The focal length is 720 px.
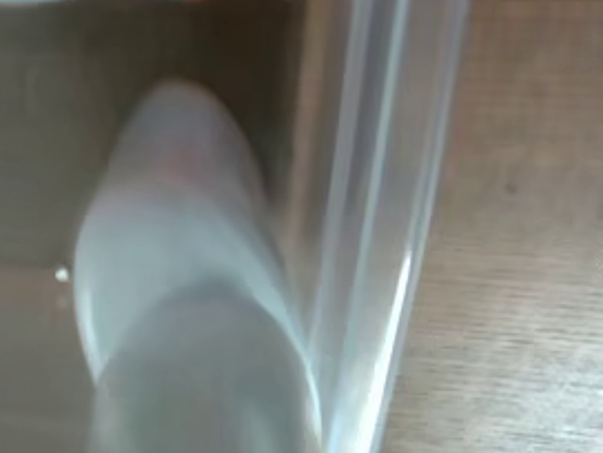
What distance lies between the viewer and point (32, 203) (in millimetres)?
204

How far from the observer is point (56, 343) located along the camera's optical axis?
0.718 feet

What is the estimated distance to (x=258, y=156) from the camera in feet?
0.663

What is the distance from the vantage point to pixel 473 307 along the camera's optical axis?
0.219m

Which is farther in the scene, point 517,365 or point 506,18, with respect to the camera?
point 517,365

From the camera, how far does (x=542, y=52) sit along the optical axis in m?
0.197

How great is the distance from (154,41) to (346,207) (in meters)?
0.070

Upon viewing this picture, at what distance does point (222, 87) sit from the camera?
0.196 m

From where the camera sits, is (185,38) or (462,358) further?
(462,358)

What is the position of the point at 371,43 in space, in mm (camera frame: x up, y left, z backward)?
(47, -17, -194)

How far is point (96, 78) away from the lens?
0.194 meters

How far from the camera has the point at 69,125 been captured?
198mm

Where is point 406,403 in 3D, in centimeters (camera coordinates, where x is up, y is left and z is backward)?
(-5.4, -3.1, -22.8)

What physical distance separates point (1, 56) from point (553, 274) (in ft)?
0.544

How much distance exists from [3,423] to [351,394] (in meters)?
0.116

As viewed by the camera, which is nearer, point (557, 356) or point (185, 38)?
point (185, 38)

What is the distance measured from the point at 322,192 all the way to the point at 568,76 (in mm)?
68

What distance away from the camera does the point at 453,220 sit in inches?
8.26

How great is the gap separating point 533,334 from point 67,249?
13.9cm

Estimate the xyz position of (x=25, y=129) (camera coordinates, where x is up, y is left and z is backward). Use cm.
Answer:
(2.8, 7.9, -19.7)
